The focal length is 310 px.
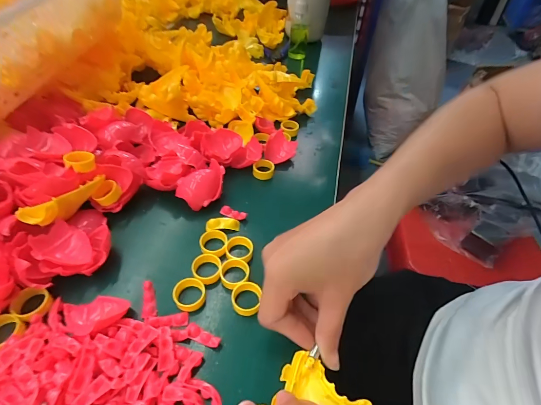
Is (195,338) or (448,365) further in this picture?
(448,365)

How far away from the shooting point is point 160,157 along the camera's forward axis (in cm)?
35.1

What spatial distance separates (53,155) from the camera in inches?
11.74

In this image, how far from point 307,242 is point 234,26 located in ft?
1.950

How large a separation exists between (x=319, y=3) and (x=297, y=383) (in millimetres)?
668

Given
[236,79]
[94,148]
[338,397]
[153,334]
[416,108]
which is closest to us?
[338,397]

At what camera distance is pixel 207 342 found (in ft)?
0.770

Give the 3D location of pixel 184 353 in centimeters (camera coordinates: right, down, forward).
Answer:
(-6.4, 11.2, 22.8)

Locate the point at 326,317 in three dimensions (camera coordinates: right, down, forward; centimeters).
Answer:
(3.9, 7.9, 21.2)

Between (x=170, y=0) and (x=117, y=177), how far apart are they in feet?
2.033

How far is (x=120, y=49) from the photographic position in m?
0.453

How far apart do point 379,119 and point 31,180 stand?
151.0 cm

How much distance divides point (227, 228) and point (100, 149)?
163 mm

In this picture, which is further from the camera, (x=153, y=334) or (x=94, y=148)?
(x=94, y=148)

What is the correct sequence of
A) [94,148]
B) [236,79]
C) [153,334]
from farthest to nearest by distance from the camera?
1. [236,79]
2. [94,148]
3. [153,334]

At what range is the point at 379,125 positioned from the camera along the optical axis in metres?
1.533

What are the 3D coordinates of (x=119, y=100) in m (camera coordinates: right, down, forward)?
(-0.208, -0.141, 0.423)

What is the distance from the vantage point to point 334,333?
0.215 m

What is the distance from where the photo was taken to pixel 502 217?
61.3 cm

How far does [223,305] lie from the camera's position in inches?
10.26

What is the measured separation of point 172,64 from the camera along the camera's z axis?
0.479 meters

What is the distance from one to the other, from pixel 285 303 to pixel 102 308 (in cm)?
15.3
